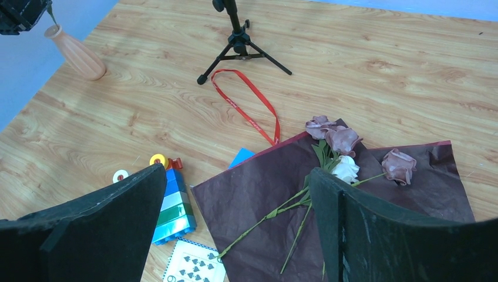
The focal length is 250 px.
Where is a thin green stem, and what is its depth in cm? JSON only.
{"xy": [301, 225], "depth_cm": 34.8}
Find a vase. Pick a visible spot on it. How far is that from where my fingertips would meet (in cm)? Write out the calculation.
Where the fingertips would meet: at (236, 170), depth ≈ 14.9 cm
Vase: at (83, 61), depth ≈ 56.1 cm
Forward = object depth − fingertip depth = 56.1 − 14.9 = 41.2 cm
Right of the fingertips ≈ -36.0 cm
Down from the fingertips ≈ -19.4 cm
Straight-line distance = √(forward² + right² + down²) = √(41.2² + (-36.0)² + (-19.4)²) = 58.0 cm
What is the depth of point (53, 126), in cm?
56.4
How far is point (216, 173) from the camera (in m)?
0.43
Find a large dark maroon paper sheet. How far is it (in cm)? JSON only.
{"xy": [246, 191], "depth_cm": 38.3}
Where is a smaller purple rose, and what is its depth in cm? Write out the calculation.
Pixel: (398, 163)
Opposite edges: (393, 179), (404, 153)
Size in the image = √((404 − 393)² + (179 − 153)²) = 28 px
True size ≈ 3.9 cm
Depth = focal length × true size / size in the image = 250 × 3.9 / 28 = 34.8 cm
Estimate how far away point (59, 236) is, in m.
0.07
